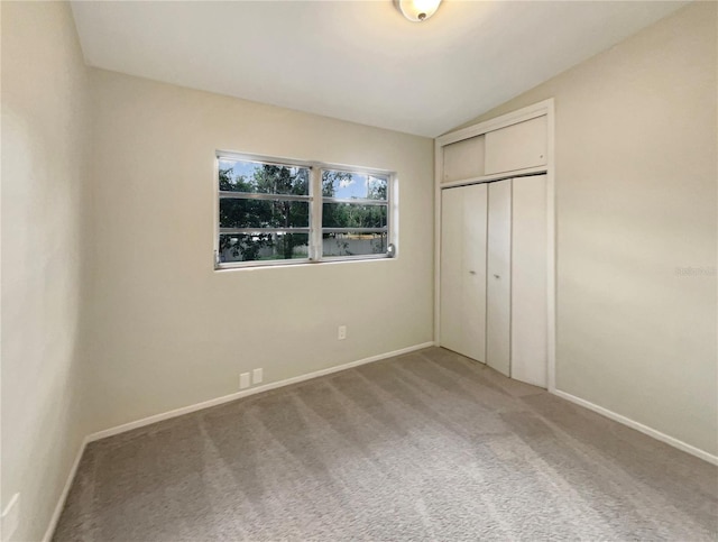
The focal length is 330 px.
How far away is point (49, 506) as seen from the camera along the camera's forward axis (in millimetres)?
1443

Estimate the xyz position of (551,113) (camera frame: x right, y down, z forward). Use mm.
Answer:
(1585, -1294, 2699)

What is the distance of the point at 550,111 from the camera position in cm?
271

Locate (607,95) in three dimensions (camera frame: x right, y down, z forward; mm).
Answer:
(1806, -1272, 2381)

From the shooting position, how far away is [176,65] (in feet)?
7.05

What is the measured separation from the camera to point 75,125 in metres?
1.76

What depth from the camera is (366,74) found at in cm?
247

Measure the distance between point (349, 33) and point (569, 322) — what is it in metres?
2.68

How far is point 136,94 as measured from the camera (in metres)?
2.20

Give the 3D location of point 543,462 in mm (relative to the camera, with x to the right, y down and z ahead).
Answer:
(1079, 1122, 1916)

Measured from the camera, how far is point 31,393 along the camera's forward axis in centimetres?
121

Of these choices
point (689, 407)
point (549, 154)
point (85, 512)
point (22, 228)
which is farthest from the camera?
point (549, 154)

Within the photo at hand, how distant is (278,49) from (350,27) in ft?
1.59

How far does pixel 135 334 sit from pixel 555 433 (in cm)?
295

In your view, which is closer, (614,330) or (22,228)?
(22,228)

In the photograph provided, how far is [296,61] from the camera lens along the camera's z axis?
2240 mm

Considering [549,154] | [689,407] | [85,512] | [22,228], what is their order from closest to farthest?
[22,228] < [85,512] < [689,407] < [549,154]

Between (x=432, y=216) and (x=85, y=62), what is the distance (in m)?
3.18

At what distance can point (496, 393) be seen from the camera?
278cm

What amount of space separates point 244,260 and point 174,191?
733 millimetres

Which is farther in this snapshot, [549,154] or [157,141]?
[549,154]

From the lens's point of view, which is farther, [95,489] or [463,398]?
[463,398]

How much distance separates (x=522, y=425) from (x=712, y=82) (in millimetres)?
2412
